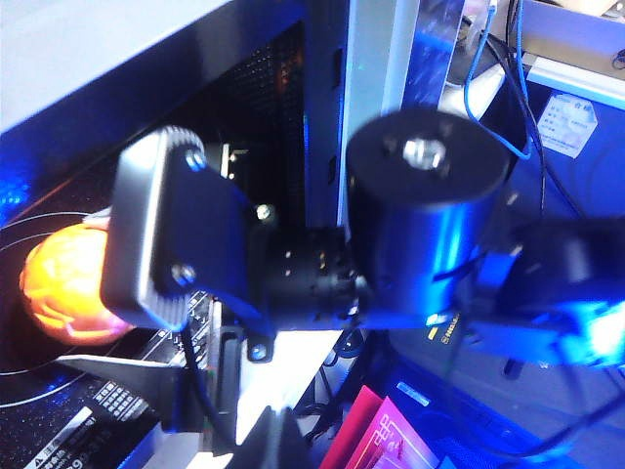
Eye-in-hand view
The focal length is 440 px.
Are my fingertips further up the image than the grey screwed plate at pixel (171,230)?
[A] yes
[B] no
[B]
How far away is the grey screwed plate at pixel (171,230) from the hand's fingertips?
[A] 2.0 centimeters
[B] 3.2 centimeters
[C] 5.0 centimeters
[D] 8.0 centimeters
[D]
